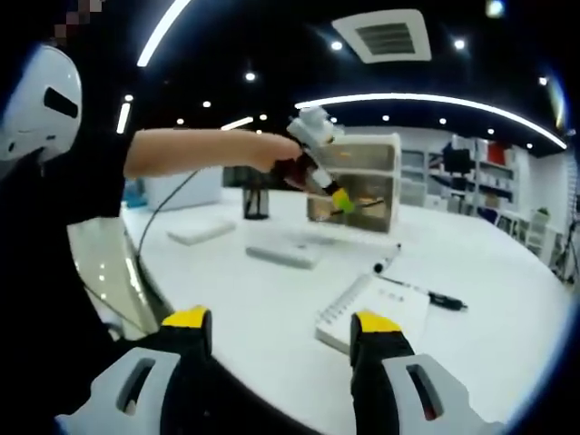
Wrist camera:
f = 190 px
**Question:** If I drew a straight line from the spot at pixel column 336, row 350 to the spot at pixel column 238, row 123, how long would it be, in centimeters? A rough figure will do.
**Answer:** about 544 centimeters

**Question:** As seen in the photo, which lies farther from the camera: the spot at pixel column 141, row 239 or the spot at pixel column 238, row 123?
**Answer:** the spot at pixel column 238, row 123

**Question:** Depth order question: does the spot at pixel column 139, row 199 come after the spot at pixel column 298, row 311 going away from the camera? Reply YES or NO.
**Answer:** YES

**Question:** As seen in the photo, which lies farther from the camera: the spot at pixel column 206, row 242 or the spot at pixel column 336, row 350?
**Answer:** the spot at pixel column 206, row 242

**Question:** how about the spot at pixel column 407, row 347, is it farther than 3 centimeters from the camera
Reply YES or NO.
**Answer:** YES

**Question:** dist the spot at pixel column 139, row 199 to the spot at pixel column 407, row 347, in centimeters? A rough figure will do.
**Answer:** about 122 centimeters

